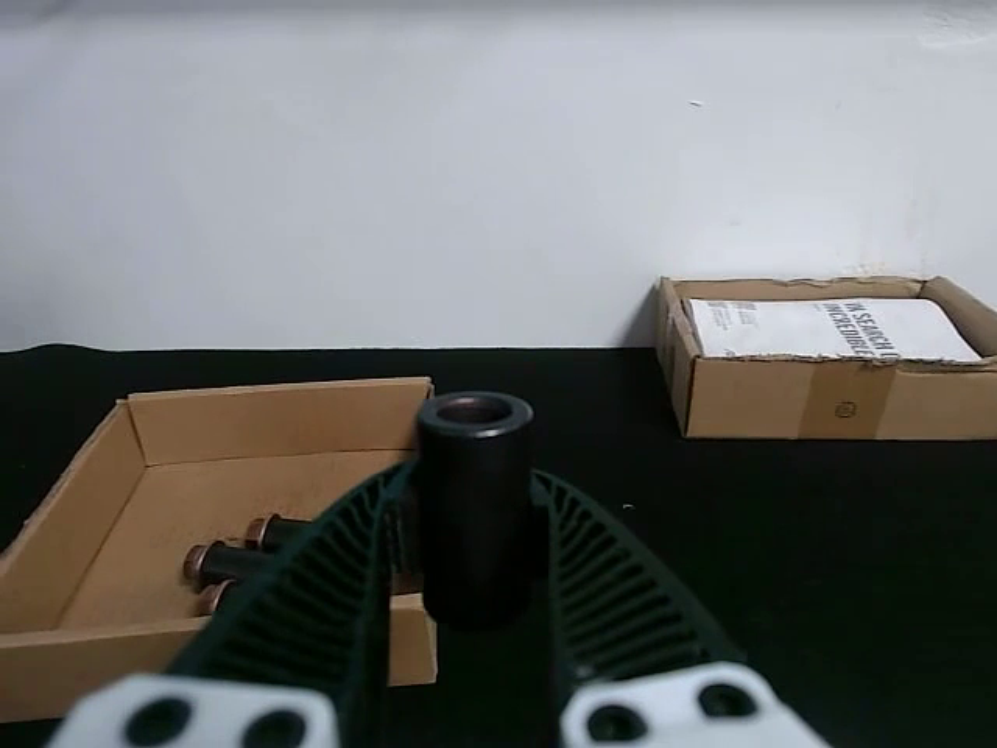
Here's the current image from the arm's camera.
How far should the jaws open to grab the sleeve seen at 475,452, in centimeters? Approx. 1.9 centimeters.
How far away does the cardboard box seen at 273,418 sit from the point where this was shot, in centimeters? Approx. 36.7 centimeters.
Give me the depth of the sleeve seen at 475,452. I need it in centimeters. Approx. 11.3 centimeters.
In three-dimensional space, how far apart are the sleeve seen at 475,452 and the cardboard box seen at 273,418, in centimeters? Approx. 27.7 centimeters.
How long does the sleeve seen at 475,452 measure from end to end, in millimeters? Approx. 41 millimeters.
